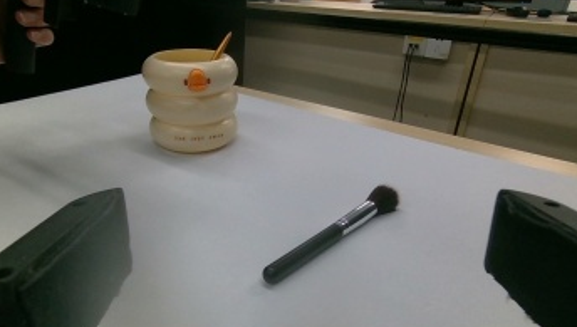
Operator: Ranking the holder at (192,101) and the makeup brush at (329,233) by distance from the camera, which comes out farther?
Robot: The holder
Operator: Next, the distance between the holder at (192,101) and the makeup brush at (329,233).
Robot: 20.2 cm
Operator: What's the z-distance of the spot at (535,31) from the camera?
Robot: 95.0 cm
